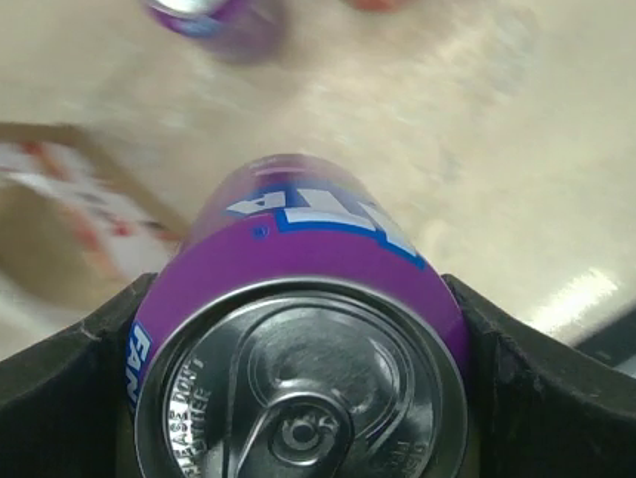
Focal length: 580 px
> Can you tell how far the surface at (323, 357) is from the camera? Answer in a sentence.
The surface at (323, 357) sits about 9.3 cm away.
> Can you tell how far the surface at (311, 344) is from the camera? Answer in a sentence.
The surface at (311, 344) sits about 9.2 cm away.
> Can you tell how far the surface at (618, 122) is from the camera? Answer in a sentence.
The surface at (618, 122) sits about 37.7 cm away.
